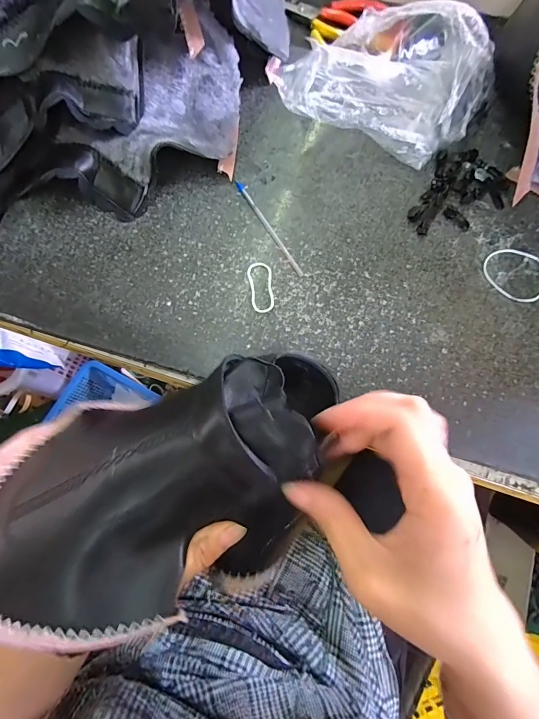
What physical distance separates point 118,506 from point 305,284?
9.05 inches

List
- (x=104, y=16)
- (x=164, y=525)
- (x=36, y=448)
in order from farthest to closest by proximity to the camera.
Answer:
(x=104, y=16), (x=36, y=448), (x=164, y=525)

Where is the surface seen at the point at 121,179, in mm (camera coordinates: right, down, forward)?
(-143, -175, 349)

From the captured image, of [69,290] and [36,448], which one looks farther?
[69,290]

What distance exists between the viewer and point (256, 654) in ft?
1.05

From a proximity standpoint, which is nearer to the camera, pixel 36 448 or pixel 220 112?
pixel 36 448

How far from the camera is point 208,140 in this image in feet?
1.13

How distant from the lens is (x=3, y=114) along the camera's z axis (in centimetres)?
32.9

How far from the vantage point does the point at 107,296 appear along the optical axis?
332mm

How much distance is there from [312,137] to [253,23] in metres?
0.12

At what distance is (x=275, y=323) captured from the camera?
31.9cm

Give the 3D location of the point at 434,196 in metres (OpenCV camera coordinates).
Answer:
(0.162, -0.160, 0.352)

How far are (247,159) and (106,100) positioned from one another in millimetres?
140

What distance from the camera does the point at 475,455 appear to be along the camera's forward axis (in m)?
0.29

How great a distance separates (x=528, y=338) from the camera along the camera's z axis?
0.31m

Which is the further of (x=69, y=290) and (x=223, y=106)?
(x=223, y=106)

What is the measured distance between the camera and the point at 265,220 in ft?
1.15

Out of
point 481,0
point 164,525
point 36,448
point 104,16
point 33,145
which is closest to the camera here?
point 164,525

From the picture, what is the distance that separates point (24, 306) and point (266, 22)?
38.4 cm

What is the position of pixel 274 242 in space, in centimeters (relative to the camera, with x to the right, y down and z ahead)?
(0.5, -11.1, 34.1)

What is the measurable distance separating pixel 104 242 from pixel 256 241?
14.8 cm

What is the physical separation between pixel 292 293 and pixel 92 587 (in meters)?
0.26

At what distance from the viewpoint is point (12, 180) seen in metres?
0.36
